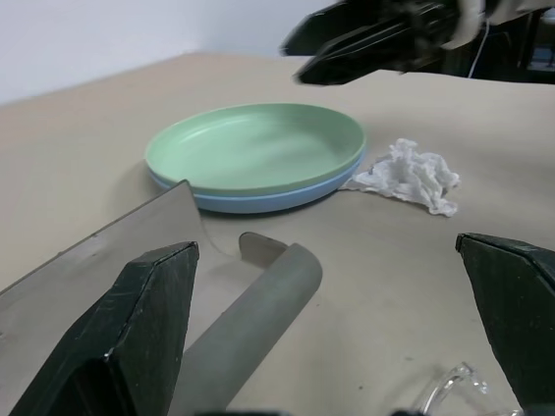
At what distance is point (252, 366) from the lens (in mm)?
159

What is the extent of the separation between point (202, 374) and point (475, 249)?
0.104 meters

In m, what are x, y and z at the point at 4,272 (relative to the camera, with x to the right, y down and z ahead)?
(-0.179, 0.042, 0.257)

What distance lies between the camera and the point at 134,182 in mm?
351

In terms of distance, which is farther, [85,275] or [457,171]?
[457,171]

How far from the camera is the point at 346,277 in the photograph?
0.224 meters

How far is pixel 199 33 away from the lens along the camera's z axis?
2.776 ft

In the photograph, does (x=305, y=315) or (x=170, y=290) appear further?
(x=305, y=315)

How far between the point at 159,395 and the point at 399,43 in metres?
0.232

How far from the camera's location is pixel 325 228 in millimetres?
264

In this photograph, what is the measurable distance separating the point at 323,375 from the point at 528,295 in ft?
0.393

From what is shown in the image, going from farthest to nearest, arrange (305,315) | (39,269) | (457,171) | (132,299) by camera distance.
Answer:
(457,171), (305,315), (39,269), (132,299)

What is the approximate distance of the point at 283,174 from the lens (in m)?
0.331

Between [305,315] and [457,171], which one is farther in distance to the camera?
[457,171]

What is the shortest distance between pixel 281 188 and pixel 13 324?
0.160 meters

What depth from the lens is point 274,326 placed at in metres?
0.170

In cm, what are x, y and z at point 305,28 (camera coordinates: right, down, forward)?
(1.8, -11.9, 25.5)

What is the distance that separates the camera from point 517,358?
0.251ft

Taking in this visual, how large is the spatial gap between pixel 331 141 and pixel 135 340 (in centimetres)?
32.3

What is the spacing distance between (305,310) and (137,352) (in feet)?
0.484

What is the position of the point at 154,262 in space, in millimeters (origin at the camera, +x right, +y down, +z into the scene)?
(-25, 11, 80)

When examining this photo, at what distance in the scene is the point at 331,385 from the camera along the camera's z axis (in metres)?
0.169

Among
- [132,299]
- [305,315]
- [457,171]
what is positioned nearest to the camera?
[132,299]
